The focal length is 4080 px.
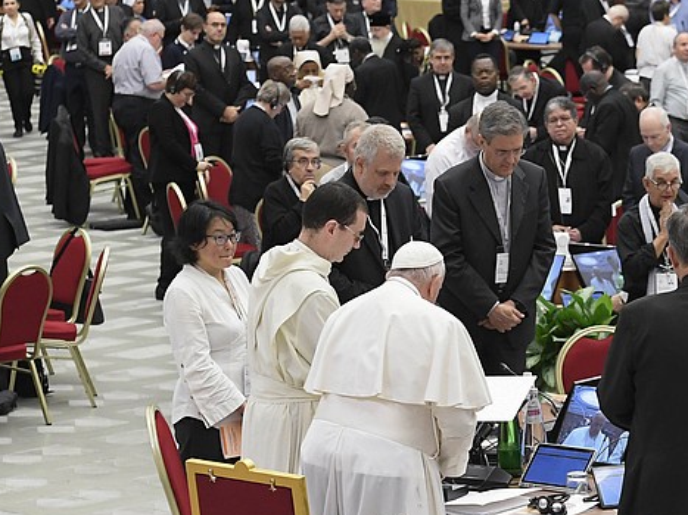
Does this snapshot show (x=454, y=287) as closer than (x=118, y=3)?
Yes

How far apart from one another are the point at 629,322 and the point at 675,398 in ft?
0.96

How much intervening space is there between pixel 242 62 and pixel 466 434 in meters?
19.0

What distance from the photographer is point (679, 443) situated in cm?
1093

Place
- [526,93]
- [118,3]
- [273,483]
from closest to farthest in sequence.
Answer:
1. [273,483]
2. [526,93]
3. [118,3]

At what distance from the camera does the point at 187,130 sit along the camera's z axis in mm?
27264

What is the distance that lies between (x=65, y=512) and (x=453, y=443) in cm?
619

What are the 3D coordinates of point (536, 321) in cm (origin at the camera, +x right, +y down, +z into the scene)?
(85, 28, 1787)

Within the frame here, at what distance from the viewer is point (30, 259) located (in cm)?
2884

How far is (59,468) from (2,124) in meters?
22.7

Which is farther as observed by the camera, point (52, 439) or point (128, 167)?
point (128, 167)

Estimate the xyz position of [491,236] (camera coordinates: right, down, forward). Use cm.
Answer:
(60, -9, 1654)

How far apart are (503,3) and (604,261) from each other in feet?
63.5

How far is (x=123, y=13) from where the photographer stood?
34768 millimetres

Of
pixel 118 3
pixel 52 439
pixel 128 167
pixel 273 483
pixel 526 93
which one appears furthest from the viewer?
pixel 118 3

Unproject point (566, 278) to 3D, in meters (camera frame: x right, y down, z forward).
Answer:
(1.09, 0.10, 19.92)

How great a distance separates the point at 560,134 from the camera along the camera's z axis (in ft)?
66.2

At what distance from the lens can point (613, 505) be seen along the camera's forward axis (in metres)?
11.7

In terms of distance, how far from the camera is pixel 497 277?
1662 centimetres

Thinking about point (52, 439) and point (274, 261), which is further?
point (52, 439)

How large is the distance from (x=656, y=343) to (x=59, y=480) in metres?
7.89

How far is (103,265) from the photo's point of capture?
836 inches

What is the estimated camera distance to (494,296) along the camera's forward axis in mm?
16402
